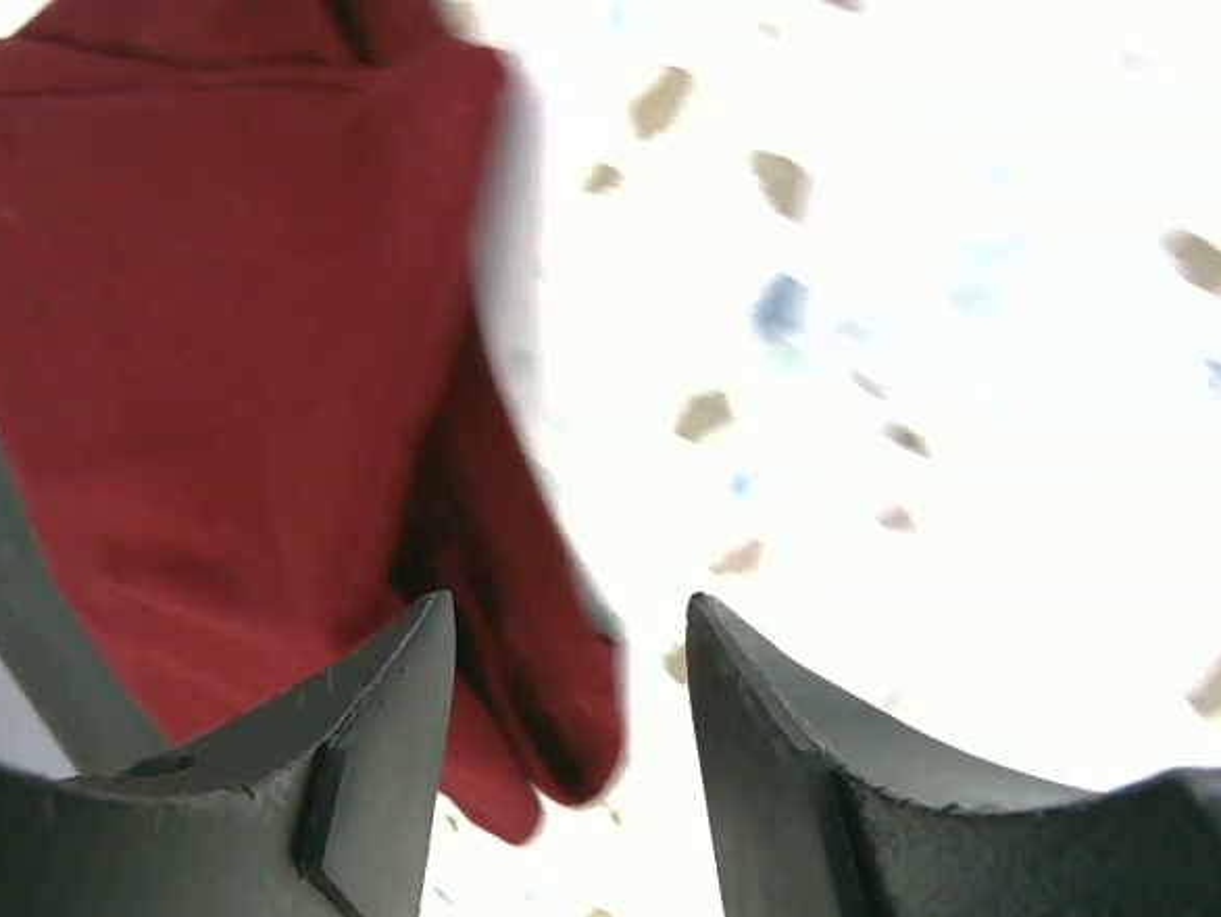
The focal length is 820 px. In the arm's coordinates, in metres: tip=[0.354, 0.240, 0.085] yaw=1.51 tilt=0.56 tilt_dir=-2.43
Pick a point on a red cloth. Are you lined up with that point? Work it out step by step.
Red cloth: at (205, 203)
Going straight down, the gripper lands at: (688, 457)
Error right in the image ≈ -0.137 m
Error up in the image ≈ 0.058 m
Image right, in the arm's axes = (cos(yaw), sin(yaw)) = (cos(1.51), sin(1.51)) = (0.061, 0.998)
Image up, in the arm's axes = (-sin(yaw), cos(yaw)) = (-0.998, 0.061)
Move = error right × image right + error up × image up = -0.137 × (0.061, 0.998) + 0.058 × (-0.998, 0.061) = (-0.066, -0.133) m
Target = tip + move = (0.354, 0.240) + (-0.066, -0.133) = (0.288, 0.107) m
Length of the move = √((-0.066)² + (-0.133)²) = 0.148 m
Lined up (within 0.02 m)? 0.148 ≥ 0.02, so no
